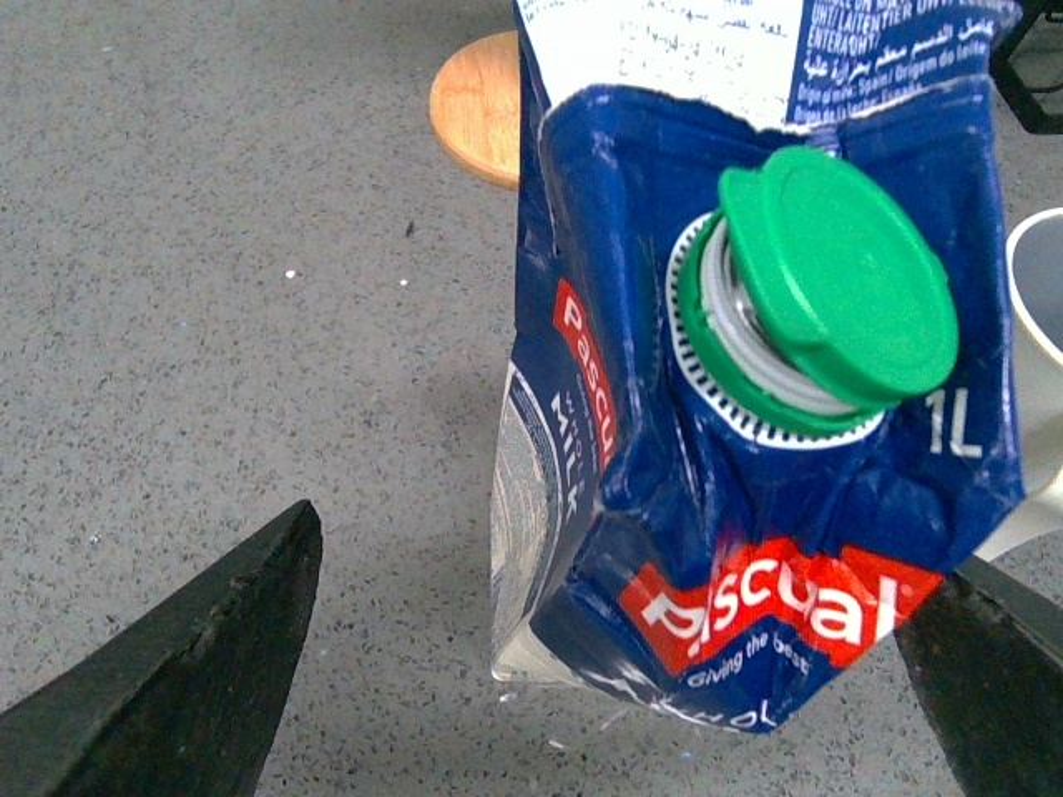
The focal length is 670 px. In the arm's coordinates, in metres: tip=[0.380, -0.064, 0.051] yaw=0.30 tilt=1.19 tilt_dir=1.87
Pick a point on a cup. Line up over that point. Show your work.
Cup: pixel (1035, 244)
Spot straight below the gripper: (597, 529)
Offset right in the picture ≈ 0.165 m
Offset up in the picture ≈ 0.137 m
Picture right, in the arm's axes = (cos(yaw), sin(yaw)) = (cos(0.30), sin(0.30)) = (0.955, 0.296)
Picture up, in the arm's axes = (-sin(yaw), cos(yaw)) = (-0.296, 0.955)
Move = offset right × picture right + offset up × picture up = 0.165 × (0.955, 0.296) + 0.137 × (-0.296, 0.955) = (0.117, 0.180) m
Goal = tip + move = (0.380, -0.064) + (0.117, 0.180) = (0.497, 0.116) m
Length of the move = √(0.117² + 0.180²) = 0.215 m
Already lined up (within 0.02 m)? 0.215 ≥ 0.02, so no
